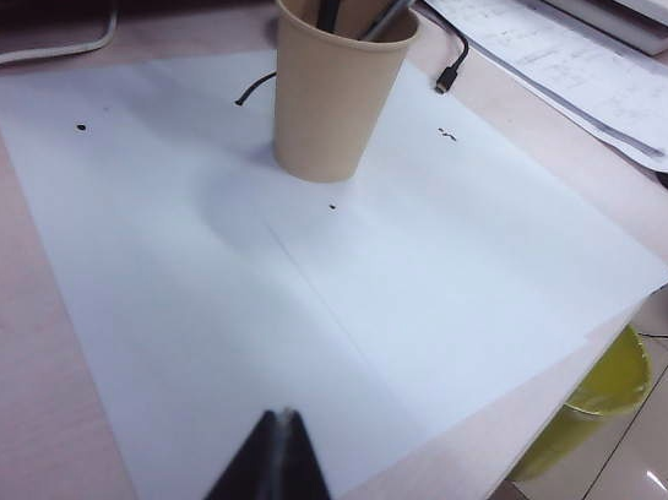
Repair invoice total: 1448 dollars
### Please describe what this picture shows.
A tan cup holding pens or similar items stands on white paper on a desk, with a black cable, some printed sheets and a yellow-green bin nearby.

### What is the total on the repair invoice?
The repair invoice total is 1448 dollars.

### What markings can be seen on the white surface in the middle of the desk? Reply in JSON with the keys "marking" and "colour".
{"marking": "small spots", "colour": "dark"}

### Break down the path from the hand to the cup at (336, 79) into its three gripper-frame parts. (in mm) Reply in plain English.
6 millimeters to the right, 3 millimeters up and 200 millimeters forward to reach the cup at (336, 79).

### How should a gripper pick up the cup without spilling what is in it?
Grip its sides gently and keep it upright.

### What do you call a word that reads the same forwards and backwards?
A palindrome

